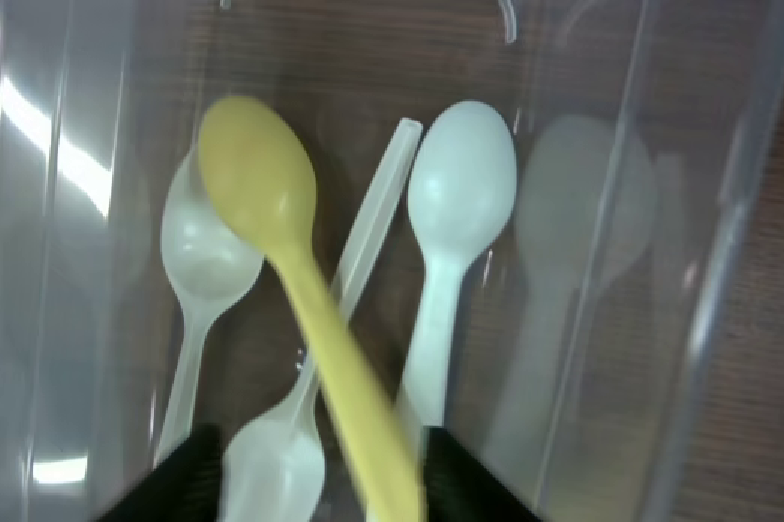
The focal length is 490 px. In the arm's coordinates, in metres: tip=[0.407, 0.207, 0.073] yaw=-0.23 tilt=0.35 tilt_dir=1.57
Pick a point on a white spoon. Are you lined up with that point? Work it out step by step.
White spoon: at (212, 263)
Where the gripper would land: (335, 377)
Error right in the picture ~ -0.043 m
Error up in the picture ~ 0.030 m
Picture right, in the arm's axes = (cos(yaw), sin(yaw)) = (cos(-0.23), sin(-0.23)) = (0.974, -0.228)
Picture up, in the arm's axes = (-sin(yaw), cos(yaw)) = (0.228, 0.974)
Move = error right * picture right + error up * picture up = -0.043 * (0.974, -0.228) + 0.030 * (0.228, 0.974) = (-0.035, 0.039) m
Target = tip + move = (0.407, 0.207) + (-0.035, 0.039) = (0.372, 0.246) m
Distance to move = sqrt((-0.035)**2 + 0.039**2) = 0.052 m
Lined up (within 0.02 m)? 0.052 >= 0.02, so no
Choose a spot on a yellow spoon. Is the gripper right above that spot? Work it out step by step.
Yellow spoon: at (255, 162)
Where the gripper would land: (335, 377)
Error right in the picture ~ -0.026 m
Error up in the picture ~ 0.061 m
Picture right, in the arm's axes = (cos(yaw), sin(yaw)) = (cos(-0.23), sin(-0.23)) = (0.974, -0.228)
Picture up, in the arm's axes = (-sin(yaw), cos(yaw)) = (0.228, 0.974)
Move = error right * picture right + error up * picture up = -0.026 * (0.974, -0.228) + 0.061 * (0.228, 0.974) = (-0.011, 0.065) m
Target = tip + move = (0.407, 0.207) + (-0.011, 0.065) = (0.396, 0.272) m
Distance to move = sqrt((-0.011)**2 + 0.065**2) = 0.066 m
Lined up (within 0.02 m)? 0.066 >= 0.02, so no
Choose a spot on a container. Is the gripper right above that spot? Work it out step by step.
Container: at (29, 102)
Where the gripper would land: (335, 377)
Error right in the picture ~ -0.118 m
Error up in the picture ~ 0.088 m
Picture right, in the arm's axes = (cos(yaw), sin(yaw)) = (cos(-0.23), sin(-0.23)) = (0.974, -0.228)
Picture up, in the arm's axes = (-sin(yaw), cos(yaw)) = (0.228, 0.974)
Move = error right * picture right + error up * picture up = -0.118 * (0.974, -0.228) + 0.088 * (0.228, 0.974) = (-0.095, 0.113) m
Target = tip + move = (0.407, 0.207) + (-0.095, 0.113) = (0.312, 0.320) m
Distance to move = sqrt((-0.095)**2 + 0.113**2) = 0.148 m
Lined up (within 0.02 m)? 0.148 >= 0.02, so no
